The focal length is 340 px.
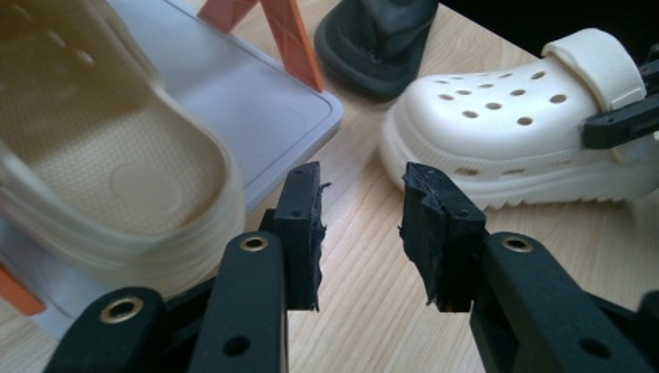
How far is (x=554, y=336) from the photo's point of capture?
1.95 inches

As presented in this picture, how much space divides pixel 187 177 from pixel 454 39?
39.5cm

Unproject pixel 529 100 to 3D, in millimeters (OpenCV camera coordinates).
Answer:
(127, -55, 214)

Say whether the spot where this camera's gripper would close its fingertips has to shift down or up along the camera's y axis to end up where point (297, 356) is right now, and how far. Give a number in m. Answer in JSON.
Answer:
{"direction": "down", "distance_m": 0.083}

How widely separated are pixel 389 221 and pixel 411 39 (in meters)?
0.210

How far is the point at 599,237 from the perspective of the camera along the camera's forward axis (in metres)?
0.284

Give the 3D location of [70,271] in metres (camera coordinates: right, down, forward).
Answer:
(-0.132, 0.043, 0.170)

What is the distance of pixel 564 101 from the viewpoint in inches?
8.18

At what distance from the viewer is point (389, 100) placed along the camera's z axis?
1.066 feet

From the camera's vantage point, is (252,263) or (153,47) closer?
(252,263)

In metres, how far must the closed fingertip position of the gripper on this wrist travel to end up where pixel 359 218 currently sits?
0.128

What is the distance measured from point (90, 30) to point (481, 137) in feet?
0.736

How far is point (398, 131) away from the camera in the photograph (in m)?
0.227

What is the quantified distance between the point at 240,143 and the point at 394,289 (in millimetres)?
145

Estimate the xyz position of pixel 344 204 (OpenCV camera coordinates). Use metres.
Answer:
(0.011, 0.013, 0.244)

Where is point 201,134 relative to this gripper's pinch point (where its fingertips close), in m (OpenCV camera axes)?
(-0.074, -0.034, 0.057)

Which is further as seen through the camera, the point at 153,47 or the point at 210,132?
the point at 153,47

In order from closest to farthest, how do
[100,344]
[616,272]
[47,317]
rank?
[100,344] < [47,317] < [616,272]

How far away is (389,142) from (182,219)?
140 millimetres

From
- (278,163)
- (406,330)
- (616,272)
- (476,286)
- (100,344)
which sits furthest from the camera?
(616,272)

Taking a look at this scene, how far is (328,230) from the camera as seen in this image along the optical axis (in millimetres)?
228

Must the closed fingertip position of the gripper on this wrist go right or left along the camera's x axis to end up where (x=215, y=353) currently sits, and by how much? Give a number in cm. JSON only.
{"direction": "left", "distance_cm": 2.6}

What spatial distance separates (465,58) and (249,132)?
0.986 ft

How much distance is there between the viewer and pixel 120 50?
0.558ft

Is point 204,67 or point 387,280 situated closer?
point 387,280

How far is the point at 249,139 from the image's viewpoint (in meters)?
0.246

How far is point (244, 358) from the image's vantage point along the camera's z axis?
47 mm
